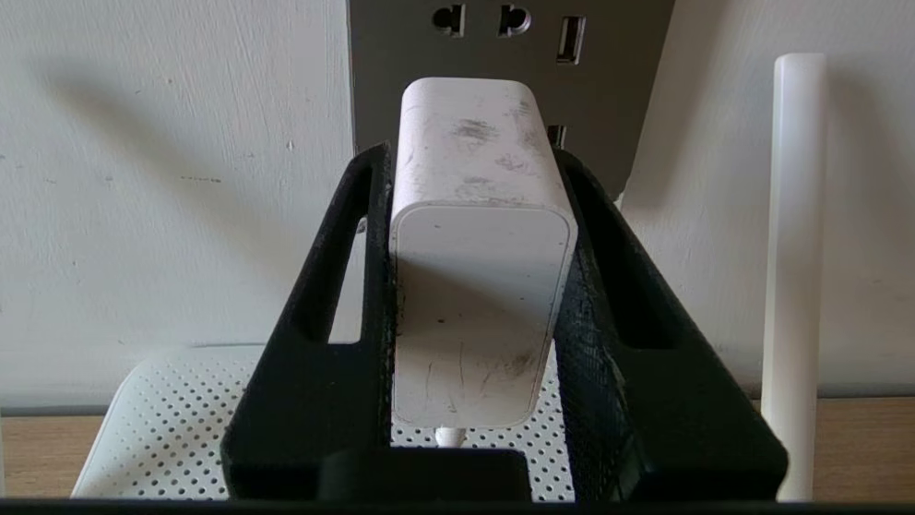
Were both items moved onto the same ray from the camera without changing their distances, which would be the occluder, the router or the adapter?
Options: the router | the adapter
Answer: the adapter
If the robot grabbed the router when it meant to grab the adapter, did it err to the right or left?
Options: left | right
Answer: left
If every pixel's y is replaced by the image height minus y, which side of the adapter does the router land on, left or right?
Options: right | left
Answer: left
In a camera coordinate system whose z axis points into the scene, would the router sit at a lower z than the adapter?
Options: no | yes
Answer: no
